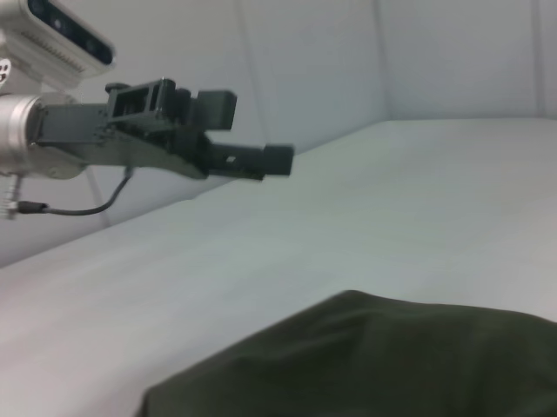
depth from camera for the shirt at (375, 364)
In millimeters, please.
Answer:
Approximately 407 millimeters.
Tell me how far into the scene the surface at (334, 228) sits, measured from the camera. In millimeters, please.
Answer:
Close to 700 millimeters.
How much extra depth does the surface at (467, 15) have over the surface at (248, 353) in millimeters?
Answer:
Around 637 millimeters, I think.
Which one is less deep in the scene, the surface at (229, 209) or the surface at (470, 113)?
Answer:
The surface at (229, 209) is the nearer one.
i need the depth for the surface at (217, 210)
In millimeters, please.
Answer:
The depth is 889 millimeters.
What's the straight distance from the shirt at (375, 364) over to the surface at (334, 228) in millimeters?
Answer:
About 307 millimeters.
In this picture, how far from the camera is the surface at (472, 273) in millimeters?
Answer:
Close to 515 millimeters.
